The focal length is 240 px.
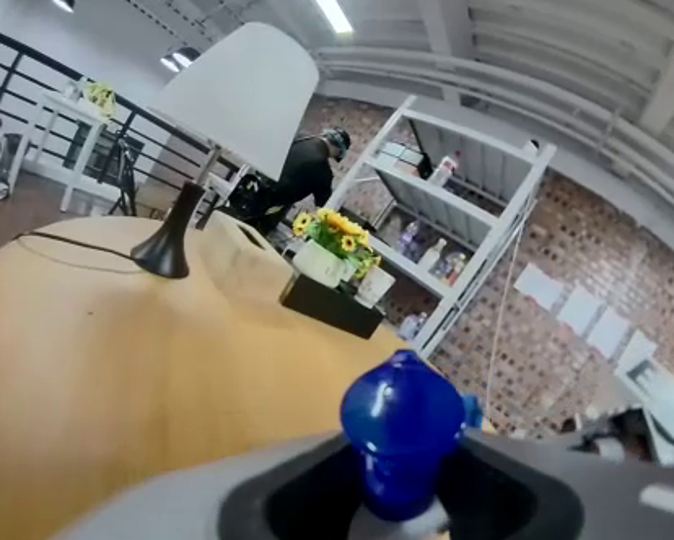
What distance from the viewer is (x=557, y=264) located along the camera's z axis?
4.037 feet

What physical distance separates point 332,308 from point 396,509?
0.485 meters

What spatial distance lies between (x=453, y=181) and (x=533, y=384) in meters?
1.585

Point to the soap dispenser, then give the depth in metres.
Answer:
(402, 430), 0.063 metres

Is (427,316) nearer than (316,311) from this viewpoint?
No

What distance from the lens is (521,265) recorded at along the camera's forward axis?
4.448 ft

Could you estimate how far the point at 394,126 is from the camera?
1452mm

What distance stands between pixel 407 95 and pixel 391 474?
114.59 inches

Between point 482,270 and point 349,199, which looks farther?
point 349,199

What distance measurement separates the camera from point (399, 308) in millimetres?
1732

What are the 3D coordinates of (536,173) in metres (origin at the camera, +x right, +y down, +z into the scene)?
(0.930, -0.514, 0.931)

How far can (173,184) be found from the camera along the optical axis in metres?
2.813

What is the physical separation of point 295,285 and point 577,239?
6.008ft

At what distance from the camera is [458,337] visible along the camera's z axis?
1465 millimetres

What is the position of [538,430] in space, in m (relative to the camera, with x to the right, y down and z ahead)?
(1.257, 1.013, 1.024)

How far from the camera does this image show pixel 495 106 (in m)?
1.716

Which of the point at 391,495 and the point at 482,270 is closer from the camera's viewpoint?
the point at 391,495

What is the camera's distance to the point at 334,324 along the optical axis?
1.854 feet
